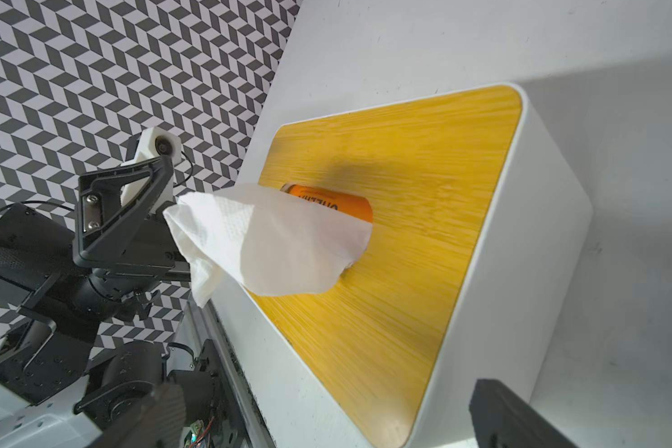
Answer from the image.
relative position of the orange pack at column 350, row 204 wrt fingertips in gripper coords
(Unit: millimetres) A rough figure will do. right: 22, up: 26 and forward: 75
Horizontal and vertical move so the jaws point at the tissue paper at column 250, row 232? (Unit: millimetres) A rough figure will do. left: 20 and up: 34
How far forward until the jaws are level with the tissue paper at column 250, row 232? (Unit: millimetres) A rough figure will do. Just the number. 33
